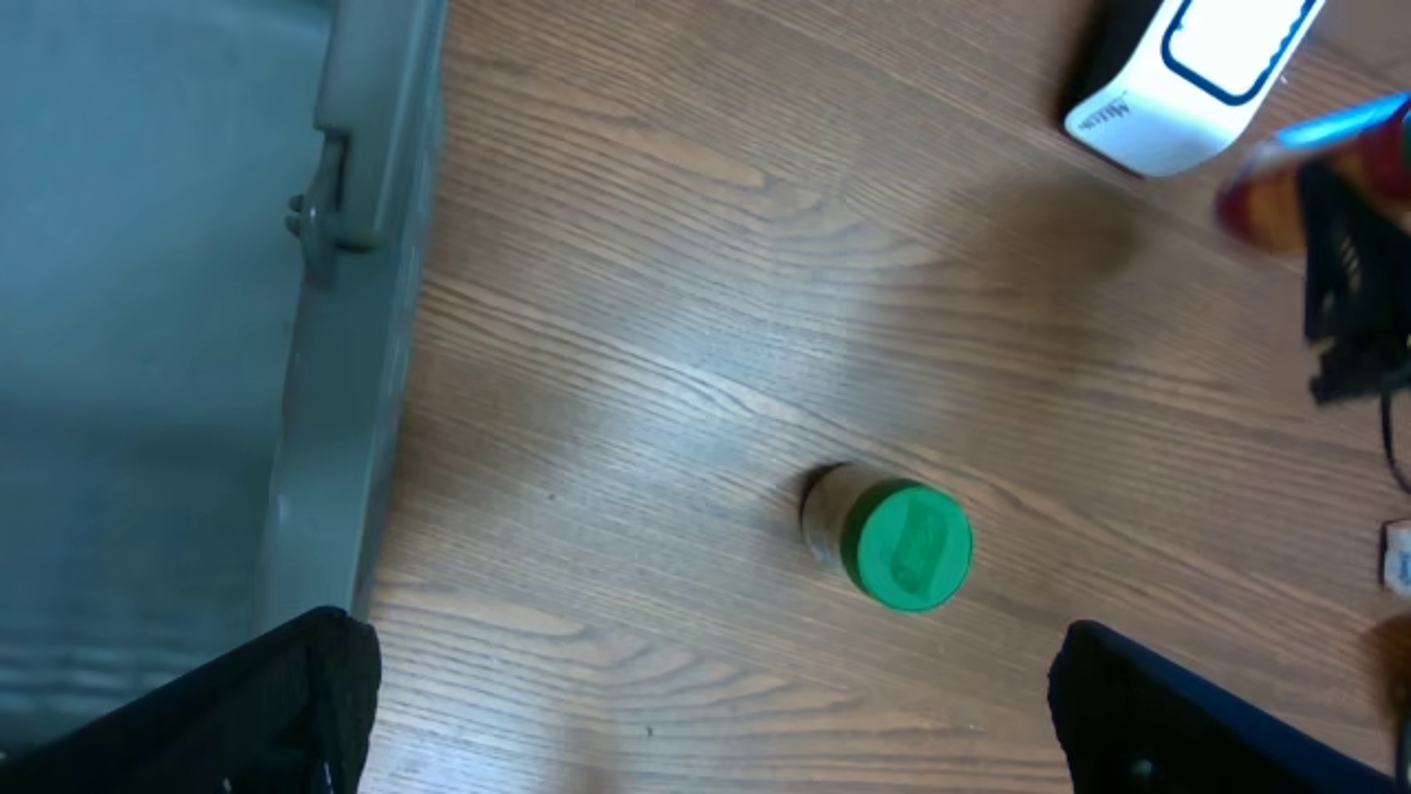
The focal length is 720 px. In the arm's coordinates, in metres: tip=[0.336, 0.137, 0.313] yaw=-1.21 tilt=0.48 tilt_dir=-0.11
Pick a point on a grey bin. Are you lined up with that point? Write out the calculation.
Grey bin: pixel (208, 331)
Going straight down, the gripper lands at: (577, 442)
Offset right in the image ≈ -0.184 m
Offset up in the image ≈ 0.058 m
Image right, in the arm's axes = (cos(yaw), sin(yaw)) = (cos(-1.21), sin(-1.21)) = (0.353, -0.936)
Image up, in the arm's axes = (-sin(yaw), cos(yaw)) = (0.936, 0.353)
Move = offset right × image right + offset up × image up = -0.184 × (0.353, -0.936) + 0.058 × (0.936, 0.353) = (-0.011, 0.193) m
Goal = tip + move = (0.336, 0.137) + (-0.011, 0.193) = (0.325, 0.330) m
Distance to move = √((-0.011)² + 0.193²) = 0.193 m
Lined up (within 0.02 m)? 0.193 ≥ 0.02, so no
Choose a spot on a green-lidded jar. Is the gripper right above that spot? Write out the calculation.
Green-lidded jar: pixel (885, 526)
Going straight down, the gripper lands at: (577, 442)
Offset right in the image ≈ 0.149 m
Offset up in the image ≈ -0.037 m
Image right, in the arm's axes = (cos(yaw), sin(yaw)) = (cos(-1.21), sin(-1.21)) = (0.353, -0.936)
Image up, in the arm's axes = (-sin(yaw), cos(yaw)) = (0.936, 0.353)
Move = offset right × image right + offset up × image up = 0.149 × (0.353, -0.936) + (-0.037) × (0.936, 0.353) = (0.018, -0.153) m
Goal = tip + move = (0.336, 0.137) + (0.018, -0.153) = (0.354, -0.016) m
Distance to move = √(0.018² + (-0.153)²) = 0.154 m
Lined up (within 0.02 m)? 0.154 ≥ 0.02, so no
